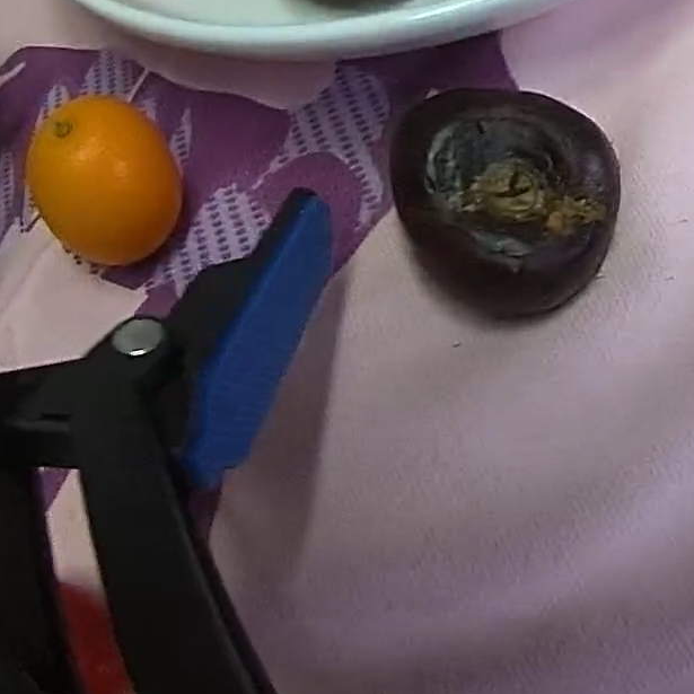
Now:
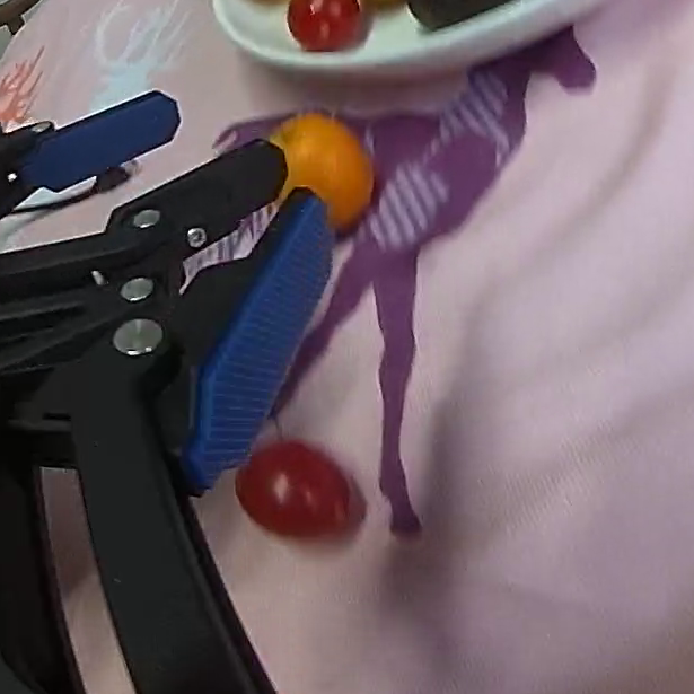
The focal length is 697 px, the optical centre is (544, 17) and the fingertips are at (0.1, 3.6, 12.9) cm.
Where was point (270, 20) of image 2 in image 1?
out of view
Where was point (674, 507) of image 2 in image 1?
out of view
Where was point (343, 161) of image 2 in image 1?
[138, 173]
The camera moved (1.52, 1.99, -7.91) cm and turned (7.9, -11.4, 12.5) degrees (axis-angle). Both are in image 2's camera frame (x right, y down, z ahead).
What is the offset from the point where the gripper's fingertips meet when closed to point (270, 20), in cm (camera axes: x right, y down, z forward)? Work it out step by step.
Match in image 1: out of view, so can't triangulate
Estimated depth: about 28.9 cm
Right of the camera: about -12.0 cm
Down from the camera: about 0.1 cm
From the fingertips = (right, down, depth) - fingertips = (-12.0, 0.1, 28.9) - (0.1, 3.6, 12.9) = (-12.1, -3.5, 16.0) cm
Between the fingers? no
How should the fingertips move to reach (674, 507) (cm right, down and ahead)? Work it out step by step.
Match in image 1: out of view, so can't triangulate
Estimated depth: about 12.5 cm
Right of the camera: about 2.9 cm
Down from the camera: about 10.9 cm
From the fingertips = (right, down, depth) - fingertips = (2.9, 10.9, 12.5) - (0.1, 3.6, 12.9) = (2.8, 7.3, -0.4) cm
Between the fingers? no
